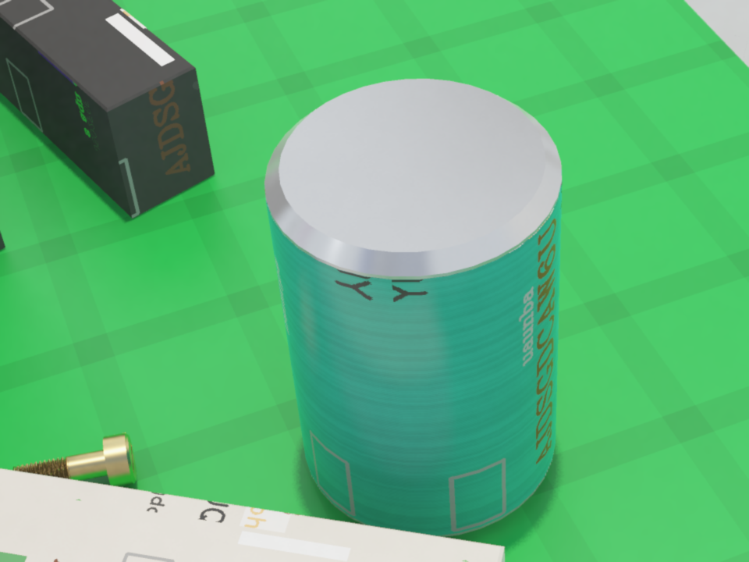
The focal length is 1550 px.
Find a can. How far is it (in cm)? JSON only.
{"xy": [420, 300], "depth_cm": 36.5}
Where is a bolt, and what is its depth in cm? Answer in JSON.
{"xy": [93, 464], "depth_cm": 44.9}
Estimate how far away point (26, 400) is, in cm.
48.3
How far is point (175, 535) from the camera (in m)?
0.389
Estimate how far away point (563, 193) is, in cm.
53.5
